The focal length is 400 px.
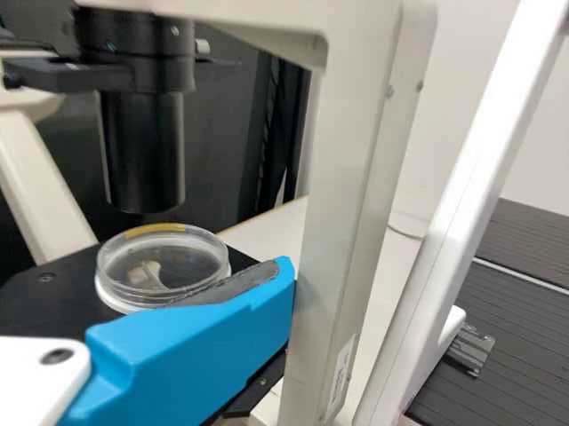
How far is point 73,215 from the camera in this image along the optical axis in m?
0.330

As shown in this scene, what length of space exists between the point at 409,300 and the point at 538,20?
0.136 metres

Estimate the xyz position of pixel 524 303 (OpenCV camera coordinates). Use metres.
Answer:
(0.222, 0.084, 0.373)

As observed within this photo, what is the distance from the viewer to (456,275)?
20.2 centimetres

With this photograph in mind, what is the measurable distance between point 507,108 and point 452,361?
0.628 feet

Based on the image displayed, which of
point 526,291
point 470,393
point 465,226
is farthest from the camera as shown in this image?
point 526,291

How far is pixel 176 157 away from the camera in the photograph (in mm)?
231

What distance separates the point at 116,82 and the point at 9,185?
0.182 m

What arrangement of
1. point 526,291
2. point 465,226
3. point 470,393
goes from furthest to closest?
point 526,291, point 470,393, point 465,226

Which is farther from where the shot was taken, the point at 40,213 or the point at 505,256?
the point at 505,256

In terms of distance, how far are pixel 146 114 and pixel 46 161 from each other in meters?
0.173

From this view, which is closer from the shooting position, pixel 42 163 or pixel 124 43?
pixel 124 43

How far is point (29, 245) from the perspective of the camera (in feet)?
1.044

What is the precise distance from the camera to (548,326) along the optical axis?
344 millimetres

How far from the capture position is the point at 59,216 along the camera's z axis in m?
0.321

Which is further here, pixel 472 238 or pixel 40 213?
pixel 40 213

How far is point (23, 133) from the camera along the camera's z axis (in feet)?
1.067

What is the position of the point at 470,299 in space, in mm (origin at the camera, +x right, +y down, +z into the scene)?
(169, 79, 367)

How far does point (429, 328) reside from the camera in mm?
200

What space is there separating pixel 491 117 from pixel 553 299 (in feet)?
0.969

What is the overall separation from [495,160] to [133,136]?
177 mm

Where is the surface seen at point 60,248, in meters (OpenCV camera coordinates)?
(-0.175, 0.028, 0.314)

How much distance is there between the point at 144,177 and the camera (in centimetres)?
22.2
